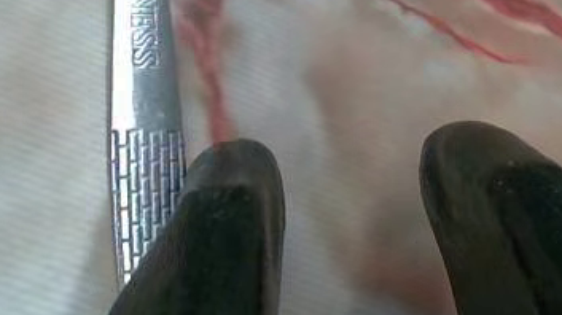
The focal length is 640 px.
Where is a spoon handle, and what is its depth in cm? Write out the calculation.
Pixel: (139, 34)
Opposite edges: (112, 46), (172, 46)
Apparent size = 172 - 112 = 60 px
Physical size: about 1.0 cm
Depth = focal length * physical size / apparent size = 640 * 1.0 / 60 = 10.7 cm
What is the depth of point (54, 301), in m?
0.093
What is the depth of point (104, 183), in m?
0.102
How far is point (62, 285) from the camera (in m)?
0.094
